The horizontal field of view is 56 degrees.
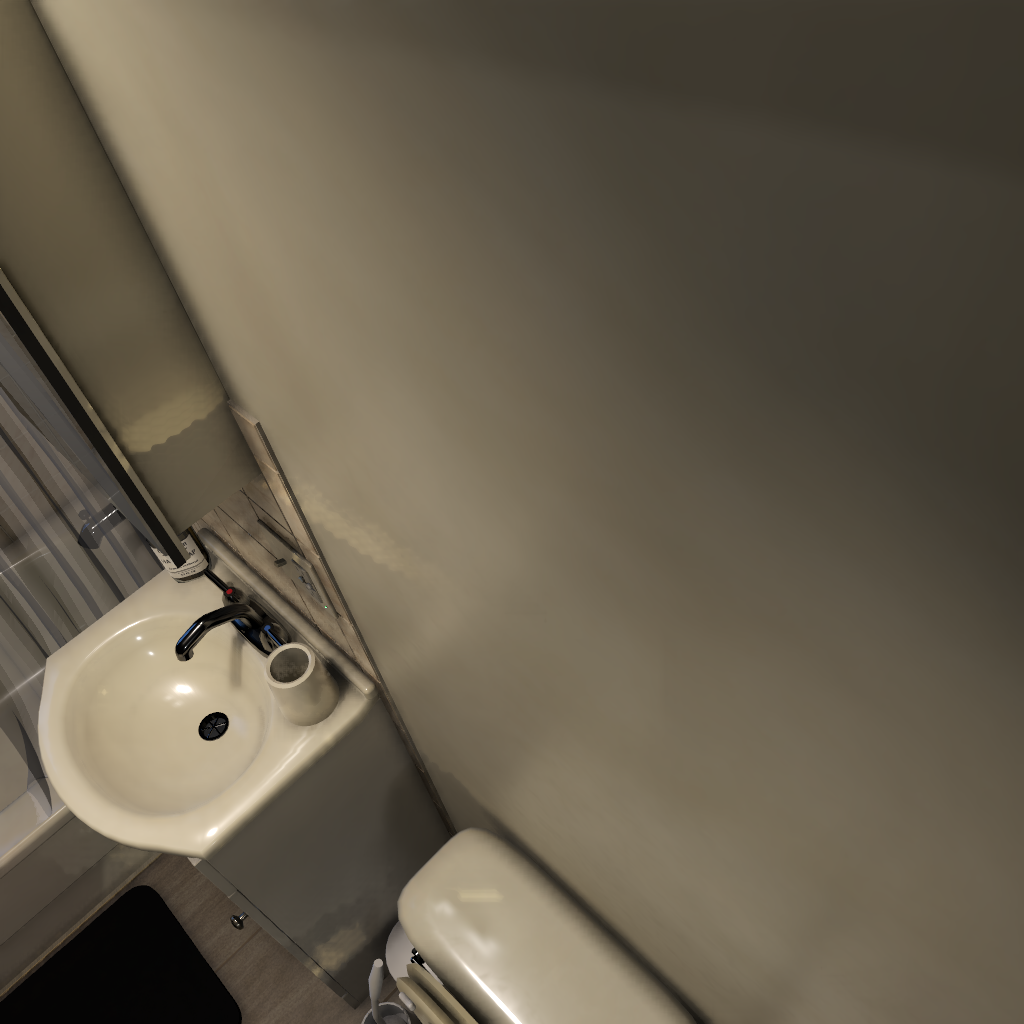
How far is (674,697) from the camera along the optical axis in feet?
2.136

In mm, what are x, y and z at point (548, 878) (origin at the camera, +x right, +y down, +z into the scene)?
(52, 520, 1376)

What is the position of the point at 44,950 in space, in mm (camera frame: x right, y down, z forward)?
(-1028, 965, 2132)

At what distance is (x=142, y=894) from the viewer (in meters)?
2.173

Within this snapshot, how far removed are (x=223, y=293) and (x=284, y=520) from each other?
0.409 meters

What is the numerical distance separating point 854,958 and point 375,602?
0.619 metres

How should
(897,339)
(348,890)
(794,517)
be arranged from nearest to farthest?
(897,339), (794,517), (348,890)

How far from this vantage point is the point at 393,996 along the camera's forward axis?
78.02 inches

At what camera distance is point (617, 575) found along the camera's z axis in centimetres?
59.5

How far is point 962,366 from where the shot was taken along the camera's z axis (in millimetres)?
308

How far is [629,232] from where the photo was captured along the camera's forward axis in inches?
15.13

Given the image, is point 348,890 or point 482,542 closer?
point 482,542

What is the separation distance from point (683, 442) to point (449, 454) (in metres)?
0.251

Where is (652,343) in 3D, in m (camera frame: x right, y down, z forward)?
(0.061, -0.073, 0.419)

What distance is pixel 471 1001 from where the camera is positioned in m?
1.283

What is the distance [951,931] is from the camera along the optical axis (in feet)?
1.869

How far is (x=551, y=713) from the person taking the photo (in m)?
0.885

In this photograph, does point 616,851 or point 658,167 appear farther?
point 616,851

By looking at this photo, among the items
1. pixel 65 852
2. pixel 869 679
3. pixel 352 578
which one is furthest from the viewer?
pixel 65 852

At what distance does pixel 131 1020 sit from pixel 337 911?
2.222 ft

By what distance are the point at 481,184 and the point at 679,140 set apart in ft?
0.416

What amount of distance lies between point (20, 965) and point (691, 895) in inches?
71.27

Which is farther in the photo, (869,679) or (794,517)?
(869,679)
